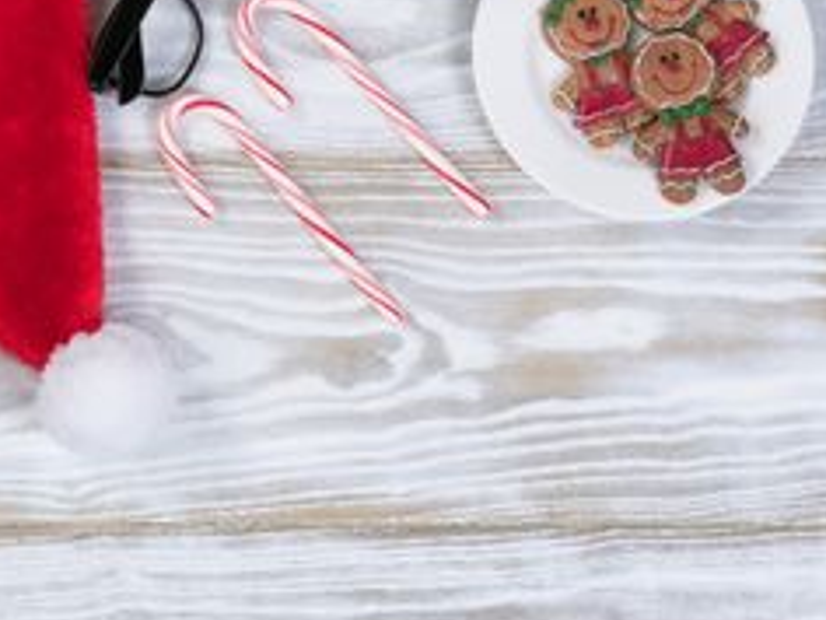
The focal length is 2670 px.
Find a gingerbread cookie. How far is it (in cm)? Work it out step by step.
Location: (687, 120)
Endpoints: (659, 36), (719, 190)
Apparent span = √((719 - 659)² + (190 - 36)²) = 165 px
Actual span ≈ 7.6 cm
Distance = focal length · actual span / apparent span = 2670 · 7.6 / 165 = 123.0 cm
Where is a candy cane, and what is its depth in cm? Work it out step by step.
Location: (355, 75)
Endpoints: (239, 5), (491, 204)
Apparent span = √((491 - 239)² + (204 - 5)²) = 321 px
Actual span ≈ 14.9 cm
Distance = focal length · actual span / apparent span = 2670 · 14.9 / 321 = 123.9 cm
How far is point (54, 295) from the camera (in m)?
1.224
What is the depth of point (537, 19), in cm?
124.2
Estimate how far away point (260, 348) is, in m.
1.253
